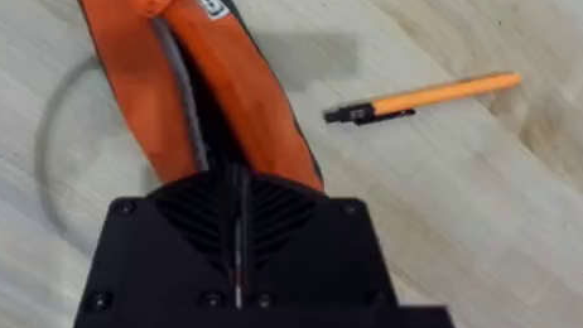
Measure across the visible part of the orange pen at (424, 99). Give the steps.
Actual span ≈ 14.4 cm
Opposite edges: (328, 121), (520, 78)
Apparent span = √((520 − 328)² + (121 − 78)²) = 197 px
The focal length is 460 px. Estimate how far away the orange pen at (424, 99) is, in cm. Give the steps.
Distance from the camera = focal length × actual span / apparent span = 460 × 14.4 / 197 = 33.6 cm
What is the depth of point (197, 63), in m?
0.206
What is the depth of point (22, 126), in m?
0.287
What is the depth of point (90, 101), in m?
0.291
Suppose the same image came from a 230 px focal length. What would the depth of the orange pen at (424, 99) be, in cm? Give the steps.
Distance from the camera = focal length × actual span / apparent span = 230 × 14.4 / 197 = 16.8 cm
